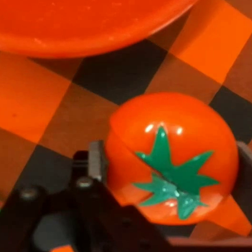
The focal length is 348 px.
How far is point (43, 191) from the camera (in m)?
0.117
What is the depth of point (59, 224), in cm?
11.4
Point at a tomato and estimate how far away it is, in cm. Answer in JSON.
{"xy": [161, 113], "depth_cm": 14.6}
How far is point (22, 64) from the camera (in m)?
0.190
